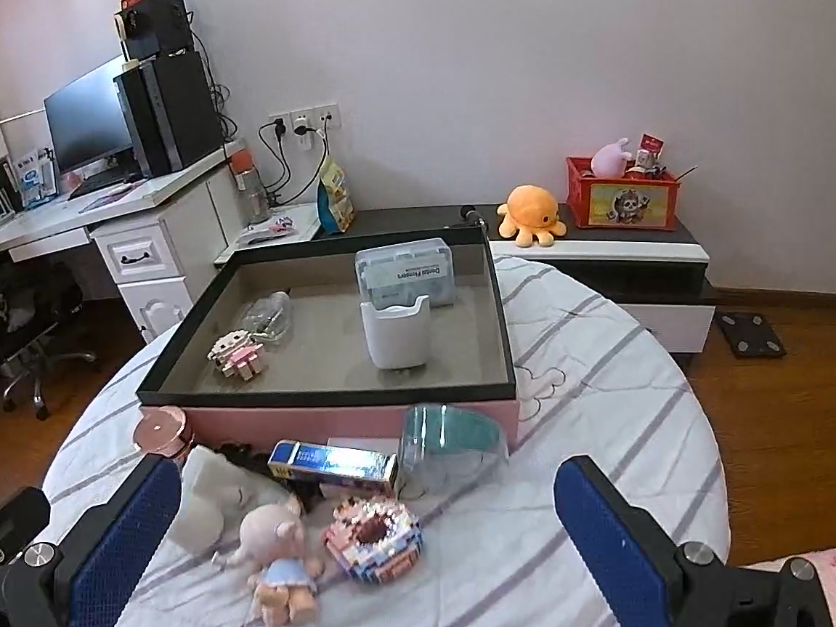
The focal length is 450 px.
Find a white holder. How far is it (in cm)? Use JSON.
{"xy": [396, 333], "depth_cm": 34.6}
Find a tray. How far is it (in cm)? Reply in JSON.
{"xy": [326, 397], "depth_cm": 28.4}
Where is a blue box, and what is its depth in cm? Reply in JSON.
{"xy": [333, 462], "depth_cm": 26.6}
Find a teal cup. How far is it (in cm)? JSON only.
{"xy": [453, 439], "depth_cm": 25.6}
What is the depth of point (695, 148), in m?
1.10
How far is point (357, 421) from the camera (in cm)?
28.9
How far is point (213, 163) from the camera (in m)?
1.31
